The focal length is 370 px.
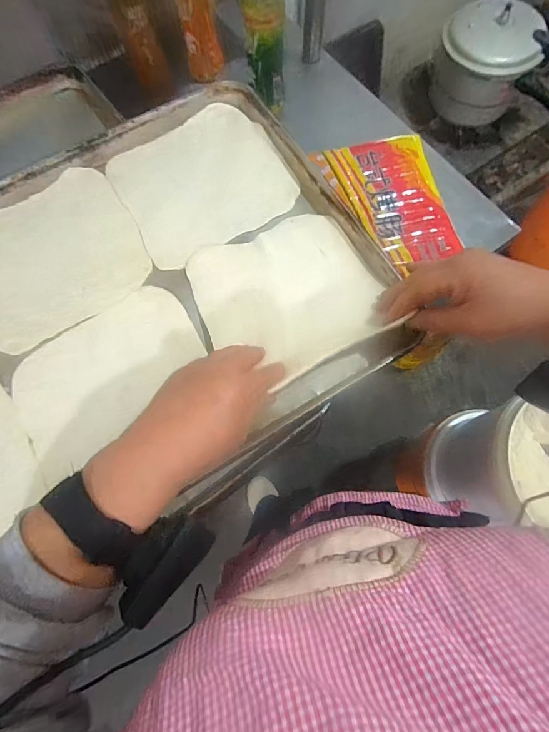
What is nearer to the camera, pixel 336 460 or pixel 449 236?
pixel 449 236

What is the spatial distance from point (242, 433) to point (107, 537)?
0.113m

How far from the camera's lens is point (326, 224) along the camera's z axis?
0.416 m

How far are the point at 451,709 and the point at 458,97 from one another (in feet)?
4.903

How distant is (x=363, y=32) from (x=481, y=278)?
1213 mm

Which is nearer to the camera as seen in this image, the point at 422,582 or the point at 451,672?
the point at 451,672

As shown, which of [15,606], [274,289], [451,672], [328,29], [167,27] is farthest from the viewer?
[328,29]

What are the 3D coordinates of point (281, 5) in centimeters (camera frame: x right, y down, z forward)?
(1.1, -54.8, 56.7)

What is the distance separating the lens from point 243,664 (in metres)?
0.182

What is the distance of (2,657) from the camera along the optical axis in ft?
0.637

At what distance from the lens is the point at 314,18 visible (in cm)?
68.6

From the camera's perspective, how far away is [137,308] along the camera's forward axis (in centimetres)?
39.5

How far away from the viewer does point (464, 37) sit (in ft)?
3.471

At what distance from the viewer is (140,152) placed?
0.450 meters

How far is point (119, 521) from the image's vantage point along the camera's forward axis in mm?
227

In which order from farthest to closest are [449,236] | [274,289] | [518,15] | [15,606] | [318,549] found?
[518,15] > [449,236] > [274,289] > [318,549] > [15,606]

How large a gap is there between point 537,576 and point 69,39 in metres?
1.081

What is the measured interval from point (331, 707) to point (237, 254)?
37.0 centimetres

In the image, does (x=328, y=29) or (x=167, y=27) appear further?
(x=328, y=29)

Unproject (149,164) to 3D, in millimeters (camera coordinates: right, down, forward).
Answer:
(-151, -242, 446)

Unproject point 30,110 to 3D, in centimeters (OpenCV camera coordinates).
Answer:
(-34.2, -35.8, 52.0)

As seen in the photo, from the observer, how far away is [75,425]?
1.199 ft

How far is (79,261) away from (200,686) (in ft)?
1.332
